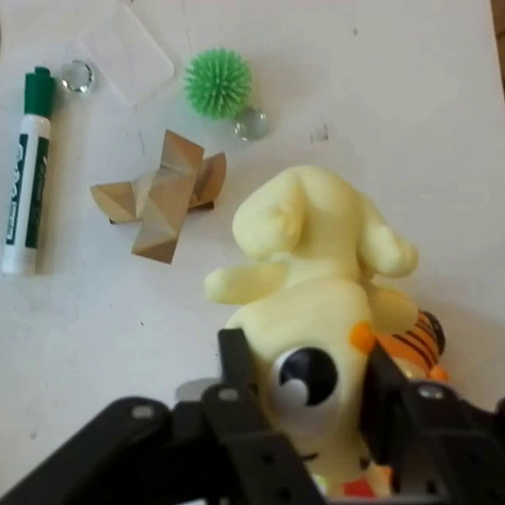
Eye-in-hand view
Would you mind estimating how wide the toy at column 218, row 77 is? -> The toy at column 218, row 77 measures 37 mm across.
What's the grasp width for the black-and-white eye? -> The span of the black-and-white eye from edge to edge is 16 mm.
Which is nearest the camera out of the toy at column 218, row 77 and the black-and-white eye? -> In the depth comparison of the toy at column 218, row 77 and the black-and-white eye, the closer one is the black-and-white eye.
